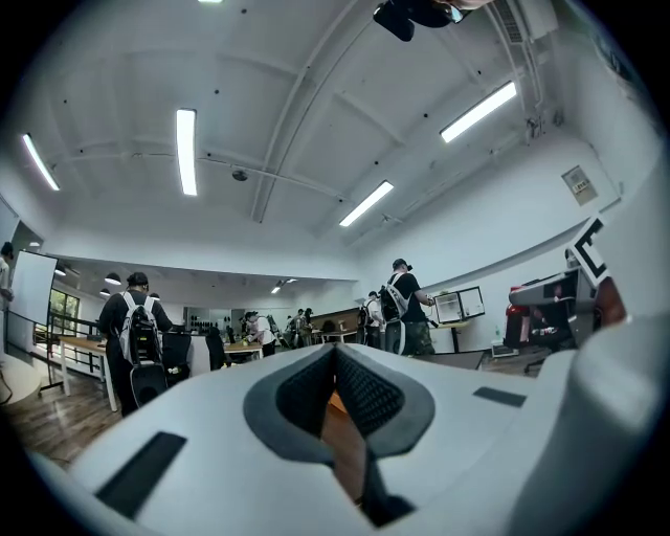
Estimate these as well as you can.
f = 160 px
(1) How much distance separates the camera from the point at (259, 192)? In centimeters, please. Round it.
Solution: 253
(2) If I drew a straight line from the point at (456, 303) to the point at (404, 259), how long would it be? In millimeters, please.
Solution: 1525
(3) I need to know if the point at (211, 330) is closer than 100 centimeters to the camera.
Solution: No
